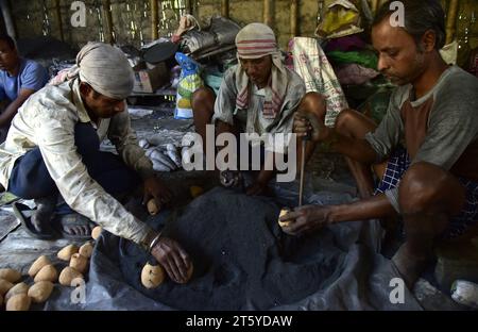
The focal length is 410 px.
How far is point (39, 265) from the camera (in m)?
1.806
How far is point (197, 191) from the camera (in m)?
2.271
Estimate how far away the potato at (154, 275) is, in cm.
158.9
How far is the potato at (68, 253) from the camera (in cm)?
189.2
